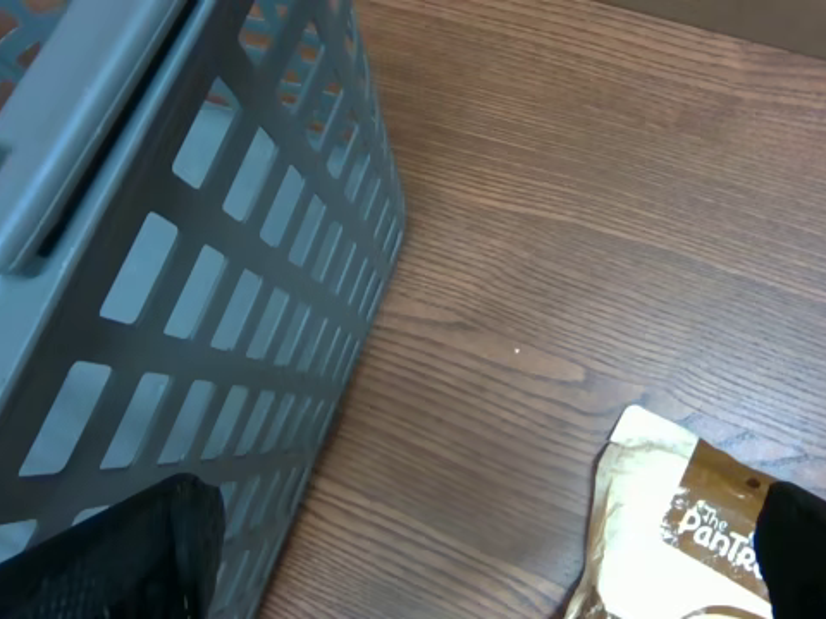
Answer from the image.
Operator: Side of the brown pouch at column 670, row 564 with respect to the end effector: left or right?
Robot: right
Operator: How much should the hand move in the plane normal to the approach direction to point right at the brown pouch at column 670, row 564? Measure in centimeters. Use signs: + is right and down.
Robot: (9.8, 17.2)
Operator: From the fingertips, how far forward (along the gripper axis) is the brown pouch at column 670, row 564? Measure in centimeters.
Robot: 12.9
